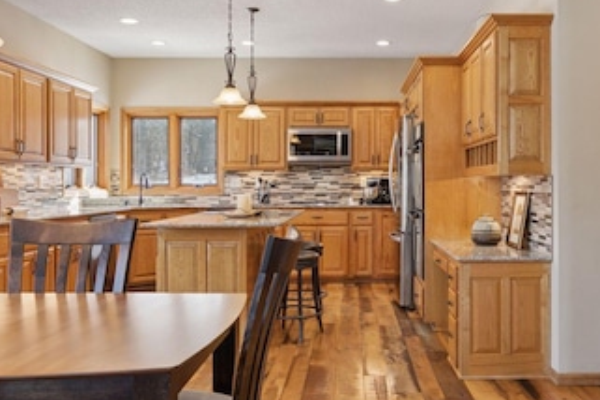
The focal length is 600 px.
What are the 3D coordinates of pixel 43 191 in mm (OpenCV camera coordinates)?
(-2530, -85, 6185)

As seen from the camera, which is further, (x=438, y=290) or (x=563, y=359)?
(x=438, y=290)

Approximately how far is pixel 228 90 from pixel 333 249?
281 cm

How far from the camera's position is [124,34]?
256 inches

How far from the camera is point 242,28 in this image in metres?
6.09

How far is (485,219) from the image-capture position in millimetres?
4110

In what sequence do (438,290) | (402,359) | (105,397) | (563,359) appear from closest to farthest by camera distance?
(105,397), (563,359), (402,359), (438,290)

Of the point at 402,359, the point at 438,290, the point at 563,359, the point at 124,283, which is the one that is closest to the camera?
the point at 124,283

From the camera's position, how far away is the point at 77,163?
249 inches

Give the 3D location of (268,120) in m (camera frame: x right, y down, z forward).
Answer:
(-0.37, -0.98, 7.41)

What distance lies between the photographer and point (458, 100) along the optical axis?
4665 mm

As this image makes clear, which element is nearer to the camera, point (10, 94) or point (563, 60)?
point (563, 60)

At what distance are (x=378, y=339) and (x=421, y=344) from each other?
34cm

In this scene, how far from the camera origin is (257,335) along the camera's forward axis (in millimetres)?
1578

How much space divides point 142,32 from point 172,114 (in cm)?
137

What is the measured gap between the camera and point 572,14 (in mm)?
3313

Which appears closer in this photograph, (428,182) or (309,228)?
(428,182)

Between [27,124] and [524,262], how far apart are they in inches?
167

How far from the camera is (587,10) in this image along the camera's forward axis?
3.30 meters

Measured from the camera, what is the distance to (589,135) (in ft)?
10.9

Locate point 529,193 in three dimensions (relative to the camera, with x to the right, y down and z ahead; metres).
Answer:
(1.54, -0.04, 3.89)

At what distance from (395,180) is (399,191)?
0.17 meters

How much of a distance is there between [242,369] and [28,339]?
21.3 inches
